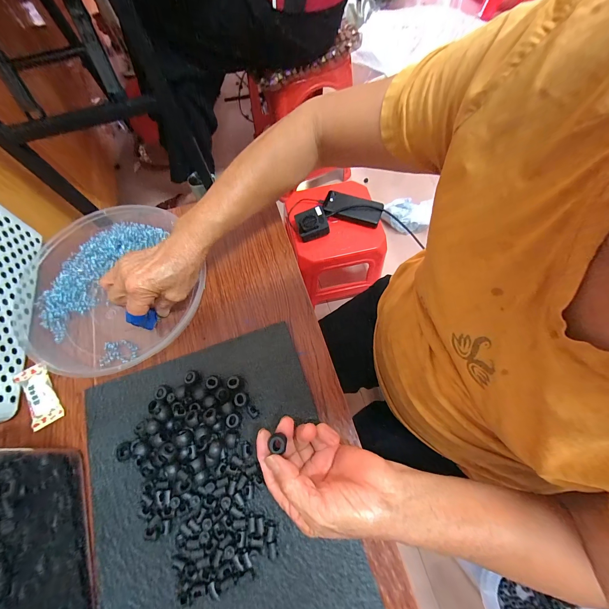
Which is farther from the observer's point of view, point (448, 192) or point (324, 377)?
point (324, 377)

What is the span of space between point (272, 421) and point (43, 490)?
0.702 feet

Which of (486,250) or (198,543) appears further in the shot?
(198,543)

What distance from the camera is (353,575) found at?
0.799 feet

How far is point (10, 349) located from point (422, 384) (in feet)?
1.629

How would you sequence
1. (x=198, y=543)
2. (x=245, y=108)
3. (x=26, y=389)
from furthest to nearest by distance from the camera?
(x=245, y=108) → (x=26, y=389) → (x=198, y=543)

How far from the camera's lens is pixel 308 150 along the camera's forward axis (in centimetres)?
29.5

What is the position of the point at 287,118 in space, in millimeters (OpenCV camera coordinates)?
(-18, -206, 292)

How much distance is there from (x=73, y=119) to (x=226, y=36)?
37.2 centimetres

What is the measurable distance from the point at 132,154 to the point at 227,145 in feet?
1.687

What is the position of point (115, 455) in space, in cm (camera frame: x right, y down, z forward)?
(-20.1, 16.1, 28.0)

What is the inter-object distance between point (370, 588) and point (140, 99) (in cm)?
84.8

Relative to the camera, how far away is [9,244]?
13.38 inches

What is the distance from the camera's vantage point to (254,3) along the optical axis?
557mm

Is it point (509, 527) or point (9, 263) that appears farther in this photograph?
point (9, 263)

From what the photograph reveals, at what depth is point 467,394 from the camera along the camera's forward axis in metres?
0.277

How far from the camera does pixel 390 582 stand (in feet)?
0.826

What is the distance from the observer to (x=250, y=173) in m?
0.292

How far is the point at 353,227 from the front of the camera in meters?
0.709

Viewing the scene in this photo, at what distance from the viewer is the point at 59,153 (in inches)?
40.57

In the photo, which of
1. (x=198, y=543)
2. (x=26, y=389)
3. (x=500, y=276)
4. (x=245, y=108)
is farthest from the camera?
(x=245, y=108)

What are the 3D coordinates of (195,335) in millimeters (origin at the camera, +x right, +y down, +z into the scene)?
(-142, 41, 342)

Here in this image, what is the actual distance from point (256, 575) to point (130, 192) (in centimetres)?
150.0
